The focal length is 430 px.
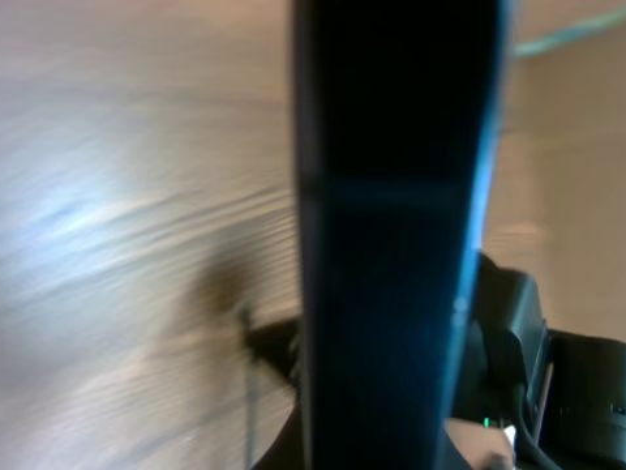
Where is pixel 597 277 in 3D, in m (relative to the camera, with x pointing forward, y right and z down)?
(0.894, 0.637, 0.095)

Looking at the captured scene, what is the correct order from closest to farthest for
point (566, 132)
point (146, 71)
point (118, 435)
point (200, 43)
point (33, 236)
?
1. point (33, 236)
2. point (118, 435)
3. point (146, 71)
4. point (200, 43)
5. point (566, 132)

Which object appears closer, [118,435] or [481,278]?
[481,278]

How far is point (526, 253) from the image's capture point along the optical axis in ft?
2.895

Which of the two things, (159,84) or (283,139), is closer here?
(159,84)

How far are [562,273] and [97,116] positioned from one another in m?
0.978

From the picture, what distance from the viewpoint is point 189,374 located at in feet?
1.218

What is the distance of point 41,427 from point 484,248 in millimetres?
681

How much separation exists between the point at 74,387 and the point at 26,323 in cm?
5.6

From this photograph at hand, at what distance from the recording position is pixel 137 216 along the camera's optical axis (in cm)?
35.8

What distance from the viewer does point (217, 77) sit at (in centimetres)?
42.1

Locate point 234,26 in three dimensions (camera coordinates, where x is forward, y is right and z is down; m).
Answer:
(0.441, -0.080, -0.213)

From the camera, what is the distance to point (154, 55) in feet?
1.251

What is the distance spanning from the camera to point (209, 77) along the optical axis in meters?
0.415

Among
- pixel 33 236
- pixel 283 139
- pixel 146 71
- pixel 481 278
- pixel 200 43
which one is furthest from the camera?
pixel 283 139

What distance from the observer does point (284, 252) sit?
45.4 cm

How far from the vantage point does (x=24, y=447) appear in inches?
11.54

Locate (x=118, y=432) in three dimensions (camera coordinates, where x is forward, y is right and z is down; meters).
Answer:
(0.330, -0.146, 0.149)

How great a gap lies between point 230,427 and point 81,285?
0.589 feet

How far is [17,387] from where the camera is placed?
294mm

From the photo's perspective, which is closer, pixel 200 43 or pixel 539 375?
pixel 539 375

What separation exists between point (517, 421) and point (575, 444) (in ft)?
0.100

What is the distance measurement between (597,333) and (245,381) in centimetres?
87.6
